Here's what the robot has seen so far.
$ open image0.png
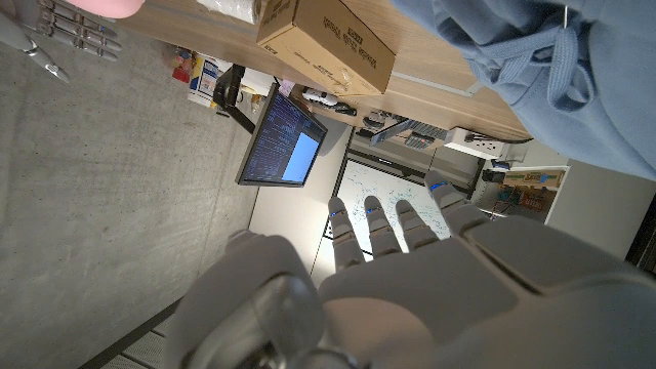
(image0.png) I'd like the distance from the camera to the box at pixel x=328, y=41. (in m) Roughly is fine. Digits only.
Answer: 0.3
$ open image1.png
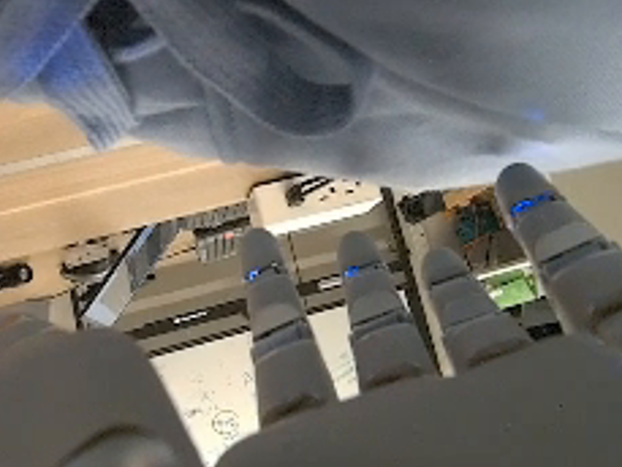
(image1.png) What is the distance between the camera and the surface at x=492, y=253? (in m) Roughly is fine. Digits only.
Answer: 2.4
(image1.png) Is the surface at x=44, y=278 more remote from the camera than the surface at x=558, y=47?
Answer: Yes
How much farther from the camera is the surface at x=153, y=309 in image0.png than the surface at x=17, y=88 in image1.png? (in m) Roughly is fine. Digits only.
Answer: 1.5
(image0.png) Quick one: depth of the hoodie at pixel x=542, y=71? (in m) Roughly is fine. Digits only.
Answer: 0.2
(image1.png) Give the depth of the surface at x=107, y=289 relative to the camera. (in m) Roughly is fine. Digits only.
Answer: 0.8
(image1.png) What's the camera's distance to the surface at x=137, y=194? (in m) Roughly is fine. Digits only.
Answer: 0.6
